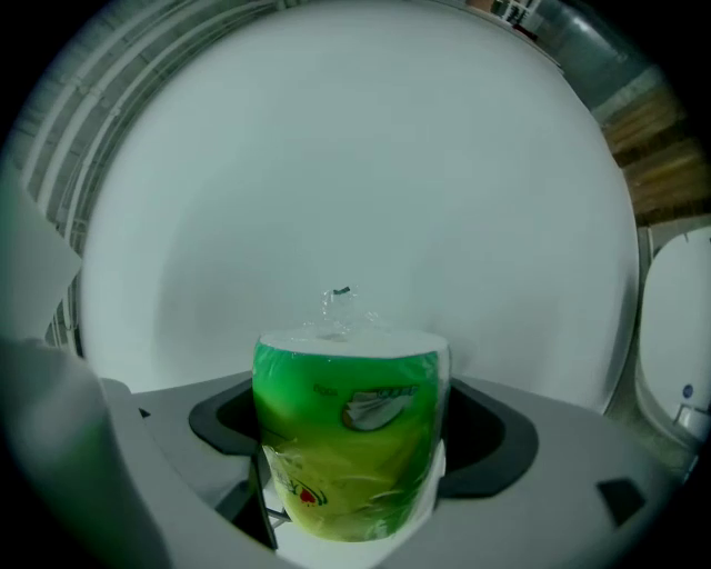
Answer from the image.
Looking through the camera, point 503,343 is about 15.0 cm away.
The z-distance from the camera to point 383,210 is 15.1 cm.
Measured from the camera, point 502,279 is 14.8 cm away.
Point 383,210 lies at a distance from point 420,247 of about 4.9 cm.
The estimated depth of point 261,265 from the camera is 15.5 cm.
